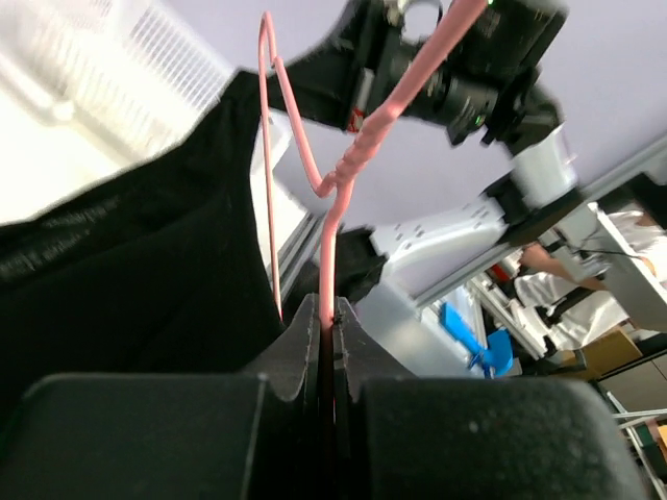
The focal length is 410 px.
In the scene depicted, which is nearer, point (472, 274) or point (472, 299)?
point (472, 274)

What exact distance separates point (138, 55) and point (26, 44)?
0.705 feet

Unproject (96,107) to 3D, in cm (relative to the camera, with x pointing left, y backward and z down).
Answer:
(29.4, -49.5, -18.0)

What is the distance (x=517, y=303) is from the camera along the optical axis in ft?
4.659

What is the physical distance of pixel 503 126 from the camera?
37.3 centimetres

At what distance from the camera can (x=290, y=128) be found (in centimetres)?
69.4

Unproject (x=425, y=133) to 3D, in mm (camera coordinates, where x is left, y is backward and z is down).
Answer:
(-174, -779, -231)

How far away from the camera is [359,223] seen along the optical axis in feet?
2.936

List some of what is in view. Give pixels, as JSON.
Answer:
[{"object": "pink hanger", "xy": [330, 224]}]

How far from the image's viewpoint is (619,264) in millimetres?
869

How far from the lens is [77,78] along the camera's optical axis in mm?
471

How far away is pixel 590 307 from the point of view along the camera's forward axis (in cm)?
143.3

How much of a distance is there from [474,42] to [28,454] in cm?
36.0

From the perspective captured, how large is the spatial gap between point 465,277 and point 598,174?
1.039ft

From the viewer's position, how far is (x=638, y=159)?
0.694 meters

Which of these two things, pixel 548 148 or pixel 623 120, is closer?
pixel 548 148

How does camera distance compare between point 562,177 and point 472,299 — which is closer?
point 562,177

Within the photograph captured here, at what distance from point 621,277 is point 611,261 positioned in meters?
0.044
